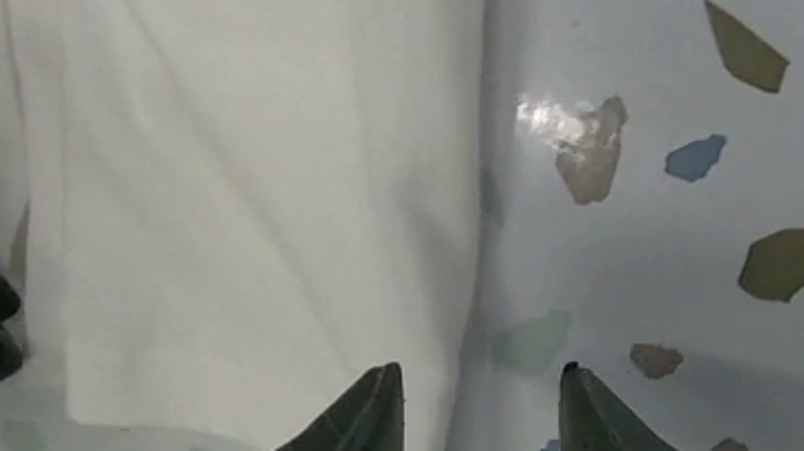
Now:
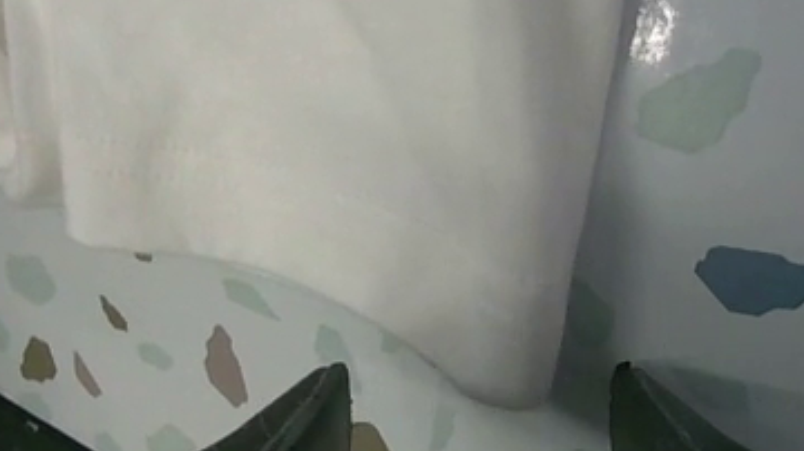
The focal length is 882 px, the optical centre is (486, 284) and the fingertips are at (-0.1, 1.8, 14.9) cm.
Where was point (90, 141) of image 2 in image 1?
[90, 344]
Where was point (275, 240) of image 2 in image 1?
[235, 416]
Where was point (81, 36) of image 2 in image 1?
[86, 269]
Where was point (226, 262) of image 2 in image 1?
[195, 432]
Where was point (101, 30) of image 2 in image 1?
[102, 265]
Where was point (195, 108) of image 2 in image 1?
[174, 320]
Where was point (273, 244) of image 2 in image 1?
[233, 419]
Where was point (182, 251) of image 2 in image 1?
[158, 425]
